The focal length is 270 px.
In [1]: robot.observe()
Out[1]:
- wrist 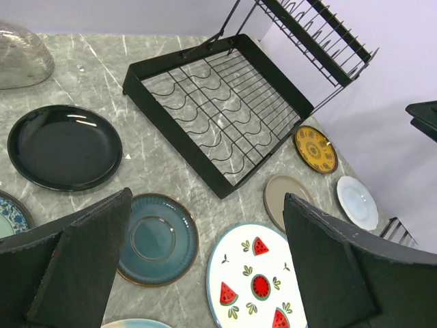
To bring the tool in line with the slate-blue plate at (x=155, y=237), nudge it left.
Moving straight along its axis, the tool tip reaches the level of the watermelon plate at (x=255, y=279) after 0.059 m.
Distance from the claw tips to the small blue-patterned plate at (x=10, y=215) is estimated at 0.314 m.
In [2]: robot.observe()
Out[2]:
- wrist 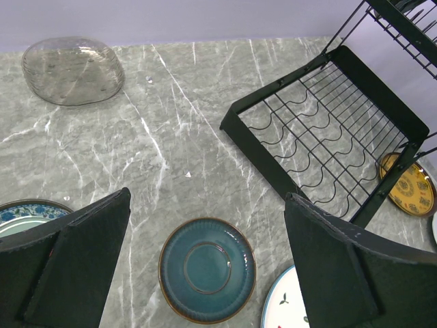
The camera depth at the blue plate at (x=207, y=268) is 0.379 m.
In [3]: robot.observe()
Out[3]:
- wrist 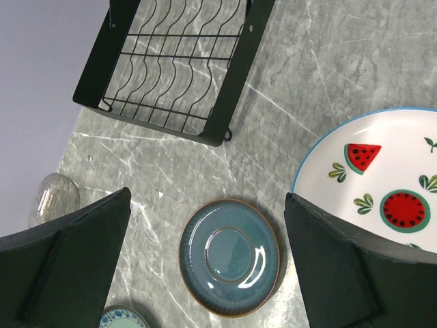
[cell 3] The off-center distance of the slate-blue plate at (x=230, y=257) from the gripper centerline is 0.022 m right.
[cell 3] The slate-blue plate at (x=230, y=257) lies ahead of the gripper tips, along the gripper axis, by 0.045 m.
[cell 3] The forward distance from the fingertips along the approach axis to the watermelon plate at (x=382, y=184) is 0.080 m.
